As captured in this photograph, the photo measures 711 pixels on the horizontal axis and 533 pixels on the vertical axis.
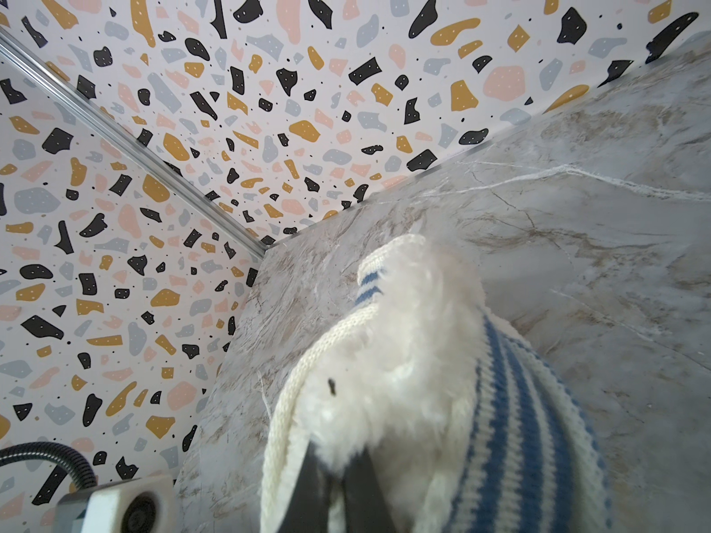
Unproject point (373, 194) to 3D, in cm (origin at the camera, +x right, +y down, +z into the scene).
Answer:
(3.8, -15.3, 68.6)

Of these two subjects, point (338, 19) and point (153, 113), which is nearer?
point (338, 19)

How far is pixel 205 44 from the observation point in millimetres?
506

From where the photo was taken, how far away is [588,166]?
0.390 m

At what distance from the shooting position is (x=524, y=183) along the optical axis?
43.5 cm

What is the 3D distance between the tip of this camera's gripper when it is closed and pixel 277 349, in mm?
510

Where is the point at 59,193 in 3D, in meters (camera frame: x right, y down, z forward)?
(-0.596, -0.138, 0.562)

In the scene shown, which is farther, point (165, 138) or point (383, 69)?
point (165, 138)

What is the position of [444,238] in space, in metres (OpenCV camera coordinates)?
(0.133, -0.041, 0.469)

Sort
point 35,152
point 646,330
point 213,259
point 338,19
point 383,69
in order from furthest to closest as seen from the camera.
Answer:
point 213,259, point 35,152, point 383,69, point 338,19, point 646,330

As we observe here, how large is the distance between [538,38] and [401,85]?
196 mm

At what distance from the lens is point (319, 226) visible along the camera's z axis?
741mm

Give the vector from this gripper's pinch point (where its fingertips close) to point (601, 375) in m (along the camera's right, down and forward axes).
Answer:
(0.218, 0.039, 0.181)

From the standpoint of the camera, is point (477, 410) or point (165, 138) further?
point (165, 138)

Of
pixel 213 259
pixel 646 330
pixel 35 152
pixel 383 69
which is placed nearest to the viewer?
pixel 646 330

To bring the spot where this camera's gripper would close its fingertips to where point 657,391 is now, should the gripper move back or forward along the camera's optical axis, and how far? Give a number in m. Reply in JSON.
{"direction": "forward", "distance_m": 0.157}

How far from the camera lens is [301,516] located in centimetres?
6.0

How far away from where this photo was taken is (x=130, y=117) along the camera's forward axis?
63.0 centimetres

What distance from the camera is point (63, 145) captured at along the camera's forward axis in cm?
58.1

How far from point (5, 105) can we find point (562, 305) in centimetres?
95.8

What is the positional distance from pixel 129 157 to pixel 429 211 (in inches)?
27.38

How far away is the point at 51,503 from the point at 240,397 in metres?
0.323

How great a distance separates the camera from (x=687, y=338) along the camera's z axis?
0.258 meters

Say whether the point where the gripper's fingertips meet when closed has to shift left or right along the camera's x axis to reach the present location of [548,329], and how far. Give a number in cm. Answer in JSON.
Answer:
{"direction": "right", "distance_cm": 20.1}

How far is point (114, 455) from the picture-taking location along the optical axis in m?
0.541

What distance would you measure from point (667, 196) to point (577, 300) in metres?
0.132

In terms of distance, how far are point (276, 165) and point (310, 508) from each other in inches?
27.08
